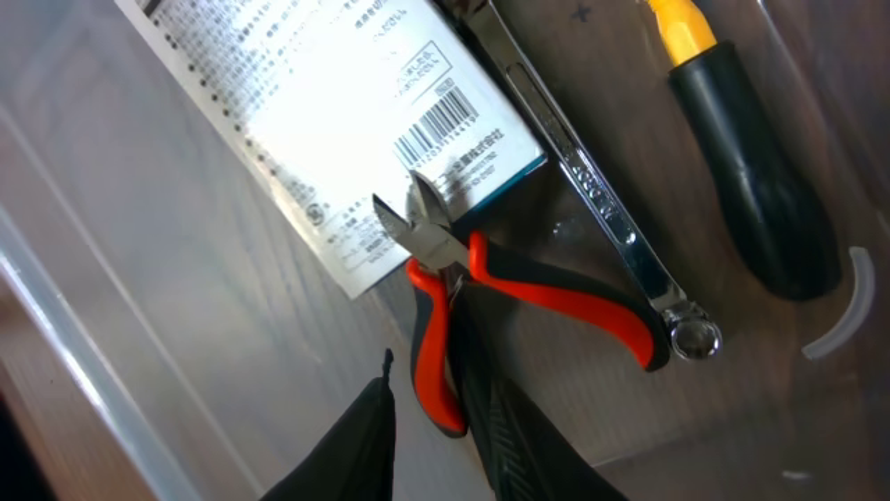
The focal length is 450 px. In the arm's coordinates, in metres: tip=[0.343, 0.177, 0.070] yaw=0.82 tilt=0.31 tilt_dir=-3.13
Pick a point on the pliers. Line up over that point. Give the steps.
Pliers: pixel (449, 263)
Where the gripper would land: (488, 295)
Offset right in the picture ≈ -0.008 m
Offset up in the picture ≈ 0.021 m
Picture right, in the arm's axes = (cos(yaw), sin(yaw)) = (cos(0.82), sin(0.82)) = (0.682, 0.731)
Picture up, in the arm's axes = (-sin(yaw), cos(yaw)) = (-0.731, 0.682)
Move = offset right * picture right + offset up * picture up = -0.008 * (0.682, 0.731) + 0.021 * (-0.731, 0.682) = (-0.021, 0.008) m
Target = tip + move = (0.343, 0.177) + (-0.021, 0.008) = (0.322, 0.185) m
Length of the move = sqrt((-0.021)^2 + 0.008^2) = 0.022 m
Lined up before moving (within 0.02 m)? 0.022 >= 0.02, so no
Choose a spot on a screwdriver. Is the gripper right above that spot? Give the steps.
Screwdriver: pixel (771, 206)
Where the gripper would land: (488, 295)
Offset right in the picture ≈ 0.082 m
Offset up in the picture ≈ 0.040 m
Picture right, in the arm's axes = (cos(yaw), sin(yaw)) = (cos(0.82), sin(0.82)) = (0.682, 0.731)
Picture up, in the arm's axes = (-sin(yaw), cos(yaw)) = (-0.731, 0.682)
Move = offset right * picture right + offset up * picture up = 0.082 * (0.682, 0.731) + 0.040 * (-0.731, 0.682) = (0.027, 0.087) m
Target = tip + move = (0.343, 0.177) + (0.027, 0.087) = (0.370, 0.264) m
Length of the move = sqrt(0.027^2 + 0.087^2) = 0.091 m
Lined up (within 0.02 m)? 0.091 >= 0.02, so no
